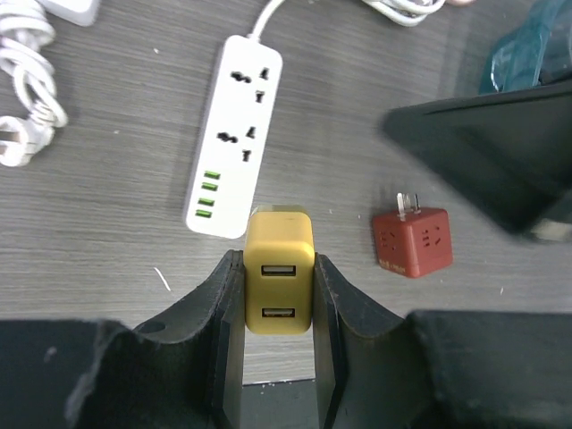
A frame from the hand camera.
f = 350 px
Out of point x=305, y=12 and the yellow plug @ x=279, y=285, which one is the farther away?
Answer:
point x=305, y=12
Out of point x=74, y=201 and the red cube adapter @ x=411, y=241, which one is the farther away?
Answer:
the red cube adapter @ x=411, y=241
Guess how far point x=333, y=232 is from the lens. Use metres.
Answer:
approx. 0.357 m
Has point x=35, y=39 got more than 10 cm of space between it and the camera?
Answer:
yep
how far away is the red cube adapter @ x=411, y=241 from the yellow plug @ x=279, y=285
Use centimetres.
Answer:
approx. 23.0 cm
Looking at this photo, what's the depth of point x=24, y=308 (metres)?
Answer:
approx. 0.261 m
